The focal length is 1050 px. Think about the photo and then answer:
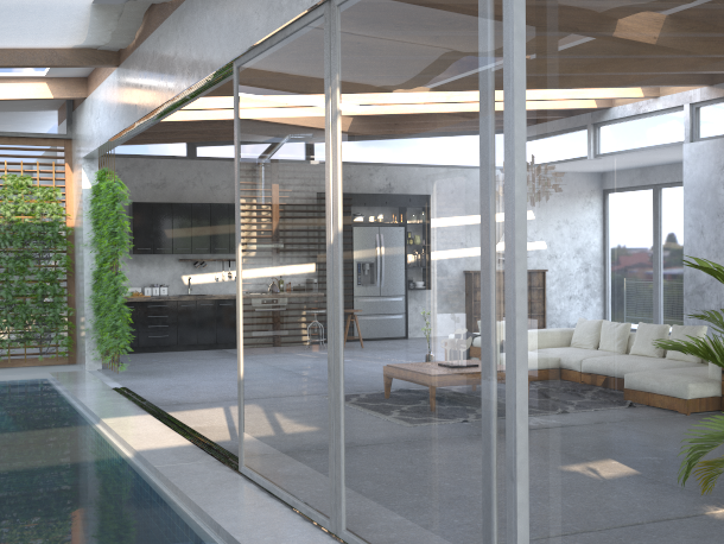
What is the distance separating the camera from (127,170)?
54.7 feet

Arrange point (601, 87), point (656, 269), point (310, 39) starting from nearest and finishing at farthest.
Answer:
point (656, 269)
point (601, 87)
point (310, 39)

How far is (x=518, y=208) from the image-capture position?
367cm

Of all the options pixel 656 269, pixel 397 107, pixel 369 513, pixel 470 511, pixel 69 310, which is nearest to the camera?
pixel 656 269

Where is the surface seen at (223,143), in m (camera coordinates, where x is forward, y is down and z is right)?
(17.23, -2.08, -2.22)

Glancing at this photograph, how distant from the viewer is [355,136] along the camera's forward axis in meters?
5.07

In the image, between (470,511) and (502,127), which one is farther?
(470,511)

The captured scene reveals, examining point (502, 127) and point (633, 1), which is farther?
point (502, 127)

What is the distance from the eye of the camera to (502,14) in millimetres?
3743

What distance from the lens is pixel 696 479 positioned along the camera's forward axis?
2.93 m

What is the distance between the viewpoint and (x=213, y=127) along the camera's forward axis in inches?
598

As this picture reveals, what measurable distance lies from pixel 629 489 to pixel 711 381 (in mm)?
534

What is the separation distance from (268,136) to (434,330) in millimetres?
2479

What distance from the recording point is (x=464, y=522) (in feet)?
13.4

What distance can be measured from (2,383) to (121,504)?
23.6ft

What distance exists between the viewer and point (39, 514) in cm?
630

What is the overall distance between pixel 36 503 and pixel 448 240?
3.71 meters

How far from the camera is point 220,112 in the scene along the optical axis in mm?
14035

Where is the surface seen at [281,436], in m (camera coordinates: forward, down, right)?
(6.23, 0.97, -0.47)

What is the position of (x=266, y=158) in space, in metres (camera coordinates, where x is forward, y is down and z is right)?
(6.42, -0.68, -0.57)

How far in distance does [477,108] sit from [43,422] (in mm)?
7129

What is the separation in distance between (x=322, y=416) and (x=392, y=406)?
94cm

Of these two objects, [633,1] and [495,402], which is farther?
[495,402]
